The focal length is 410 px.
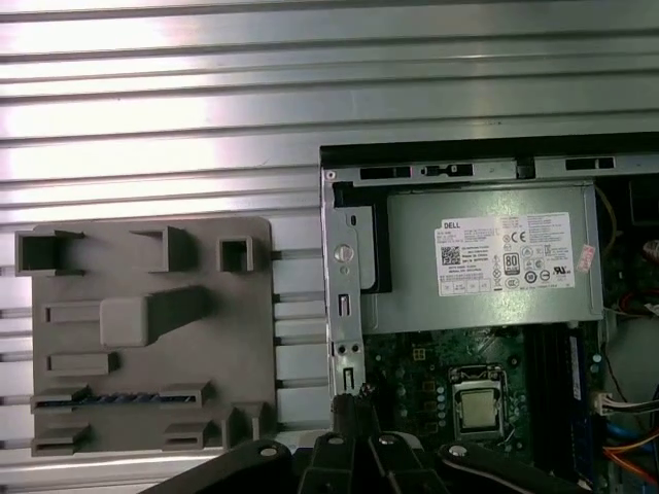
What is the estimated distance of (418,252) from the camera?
22.5 cm

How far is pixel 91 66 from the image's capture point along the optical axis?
38.3 cm

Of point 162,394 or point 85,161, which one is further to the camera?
point 85,161

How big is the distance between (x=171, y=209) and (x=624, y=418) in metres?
0.444

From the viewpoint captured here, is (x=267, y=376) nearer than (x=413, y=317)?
No

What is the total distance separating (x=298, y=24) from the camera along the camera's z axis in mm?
386

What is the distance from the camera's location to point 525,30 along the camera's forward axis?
15.33 inches

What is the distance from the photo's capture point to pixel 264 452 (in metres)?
0.110

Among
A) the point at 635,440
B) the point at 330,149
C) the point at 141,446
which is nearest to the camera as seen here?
the point at 330,149

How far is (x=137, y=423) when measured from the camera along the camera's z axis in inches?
14.42

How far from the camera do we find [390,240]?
225 mm

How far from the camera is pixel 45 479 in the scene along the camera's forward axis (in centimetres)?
37.0

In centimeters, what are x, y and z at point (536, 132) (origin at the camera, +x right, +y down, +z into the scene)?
(20.0, -11.5, 38.8)

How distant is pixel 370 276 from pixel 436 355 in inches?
7.34

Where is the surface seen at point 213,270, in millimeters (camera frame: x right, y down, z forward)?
(-104, 16, 373)

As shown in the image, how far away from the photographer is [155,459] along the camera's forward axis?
1.216 ft

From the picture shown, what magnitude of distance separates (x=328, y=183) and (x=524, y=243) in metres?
0.114

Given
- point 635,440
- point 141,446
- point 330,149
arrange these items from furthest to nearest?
1. point 141,446
2. point 635,440
3. point 330,149

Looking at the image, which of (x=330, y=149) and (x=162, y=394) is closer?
(x=330, y=149)

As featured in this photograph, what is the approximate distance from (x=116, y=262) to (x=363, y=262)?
264 millimetres

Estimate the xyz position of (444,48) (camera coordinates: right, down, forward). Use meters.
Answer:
(0.111, -0.195, 0.388)

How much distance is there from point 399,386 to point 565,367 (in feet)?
0.488

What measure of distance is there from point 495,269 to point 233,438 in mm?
253
